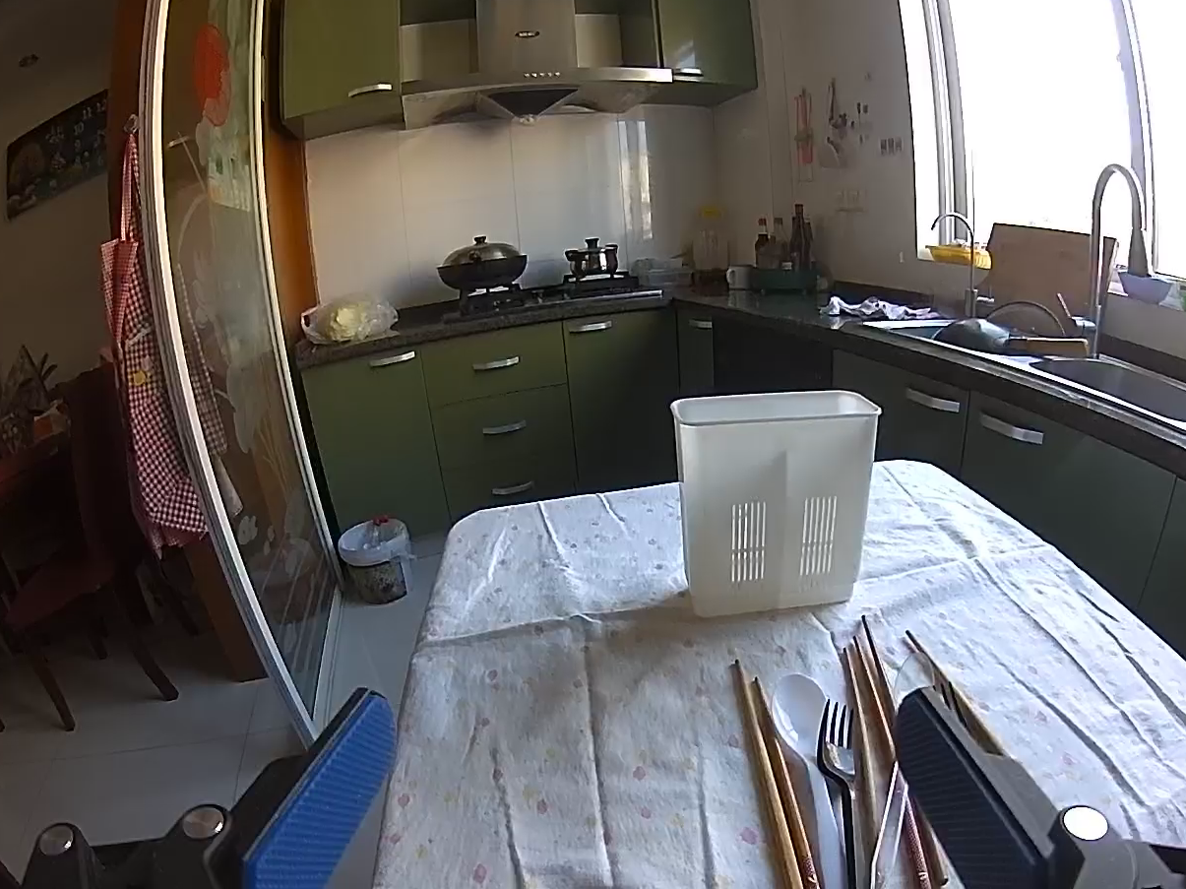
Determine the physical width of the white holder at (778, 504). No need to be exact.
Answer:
About 14 cm across.
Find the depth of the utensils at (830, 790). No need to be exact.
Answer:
It's about 30 cm away.
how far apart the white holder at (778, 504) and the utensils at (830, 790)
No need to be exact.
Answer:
roughly 20 cm
